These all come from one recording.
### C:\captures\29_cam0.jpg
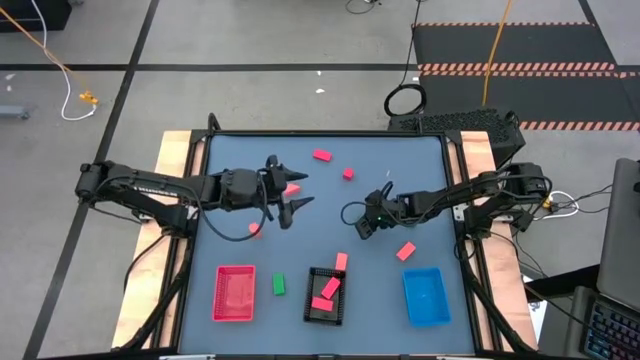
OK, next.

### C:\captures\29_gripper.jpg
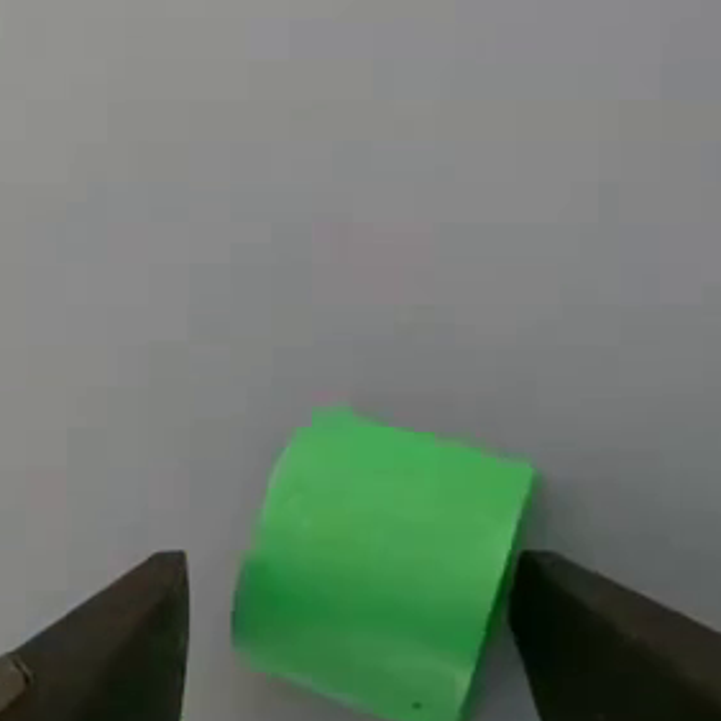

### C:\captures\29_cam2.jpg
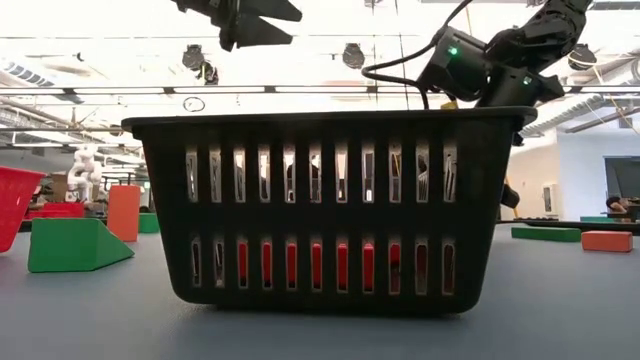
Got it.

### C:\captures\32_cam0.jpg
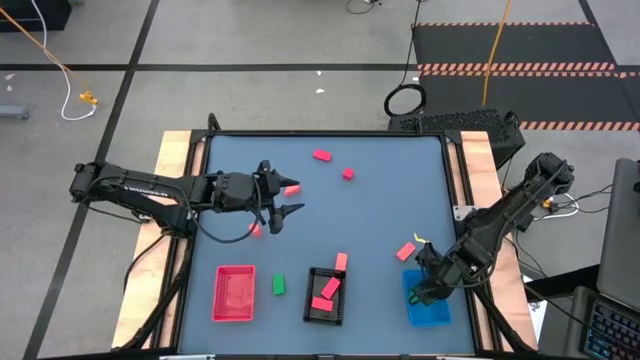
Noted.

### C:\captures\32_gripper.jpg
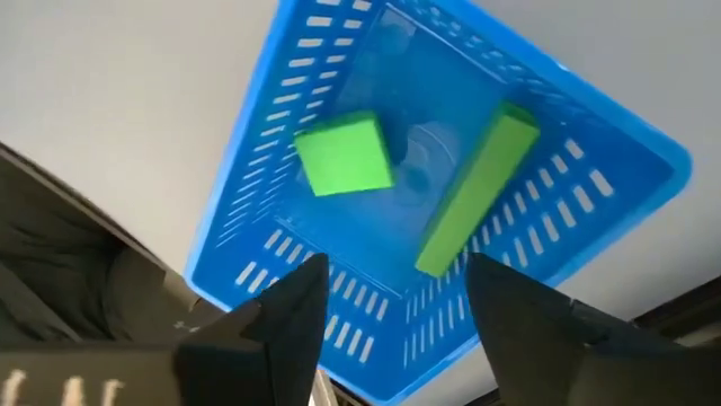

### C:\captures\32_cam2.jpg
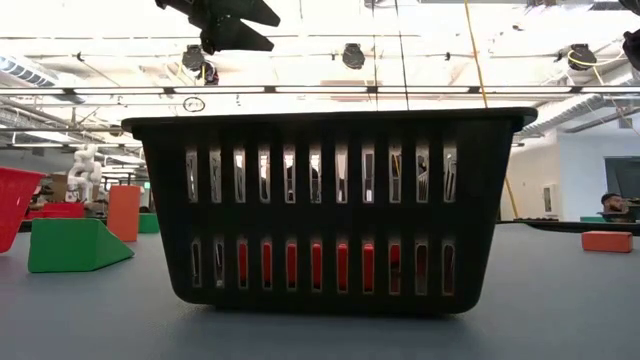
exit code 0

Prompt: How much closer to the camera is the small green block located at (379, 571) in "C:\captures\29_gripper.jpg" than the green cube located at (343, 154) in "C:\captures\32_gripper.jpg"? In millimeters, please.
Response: 48 mm.

